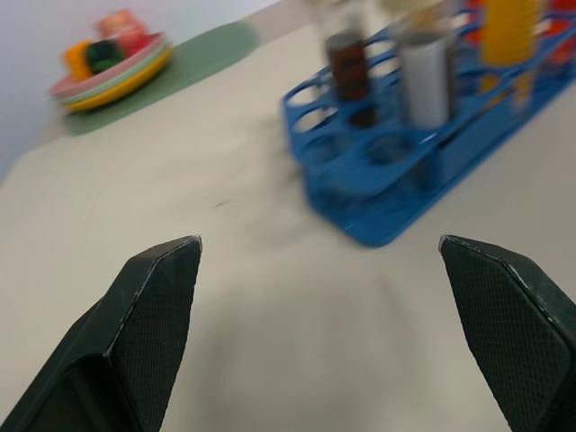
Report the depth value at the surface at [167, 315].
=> about 7.7 cm
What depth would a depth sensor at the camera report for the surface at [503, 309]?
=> about 7.3 cm
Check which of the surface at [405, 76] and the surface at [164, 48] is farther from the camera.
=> the surface at [164, 48]
